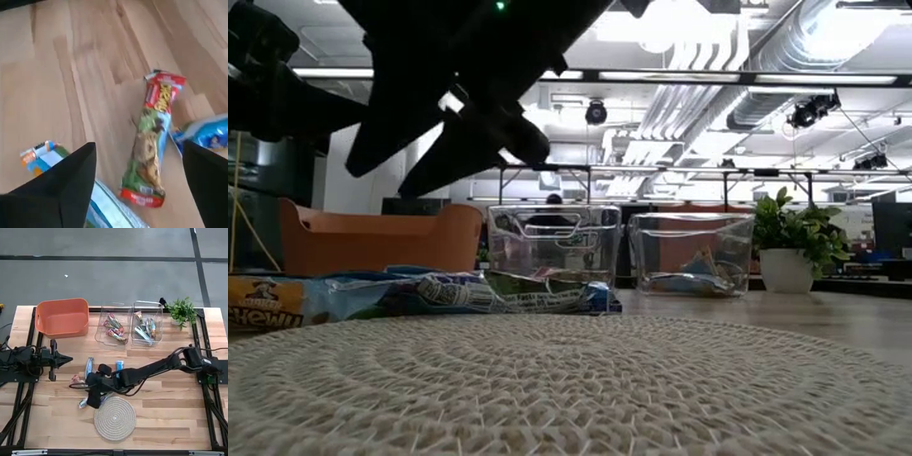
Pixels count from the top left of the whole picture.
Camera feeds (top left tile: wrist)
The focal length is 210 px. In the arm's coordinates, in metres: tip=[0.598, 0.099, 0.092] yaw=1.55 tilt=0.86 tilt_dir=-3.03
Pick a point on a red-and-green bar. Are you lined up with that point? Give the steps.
Red-and-green bar: pixel (152, 142)
Spot straight below the gripper: (145, 176)
Offset right in the image: about 0.007 m
Offset up in the image: about 0.027 m
Image right, in the arm's axes = (cos(yaw), sin(yaw)) = (cos(1.55), sin(1.55)) = (0.021, 1.000)
Image up, in the arm's axes = (-sin(yaw), cos(yaw)) = (-1.000, 0.021)
Move = offset right * image right + offset up * image up = 0.007 * (0.021, 1.000) + 0.027 * (-1.000, 0.021) = (-0.027, 0.008) m
Goal = tip + move = (0.598, 0.099) + (-0.027, 0.008) = (0.571, 0.107) m
Distance to move = sqrt((-0.027)^2 + 0.008^2) = 0.028 m
Lined up (within 0.02 m)? 0.028 >= 0.02, so no
